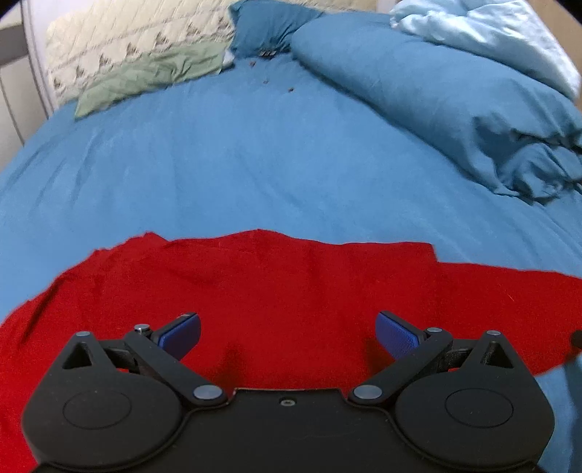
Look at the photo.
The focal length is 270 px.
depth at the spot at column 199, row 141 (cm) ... 41.6
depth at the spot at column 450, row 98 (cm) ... 28.0
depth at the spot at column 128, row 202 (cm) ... 31.9
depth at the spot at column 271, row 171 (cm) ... 33.9
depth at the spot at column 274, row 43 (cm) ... 87.8
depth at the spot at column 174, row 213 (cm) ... 29.7
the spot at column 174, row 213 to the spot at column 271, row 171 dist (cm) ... 13.5
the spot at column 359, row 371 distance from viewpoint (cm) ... 17.5
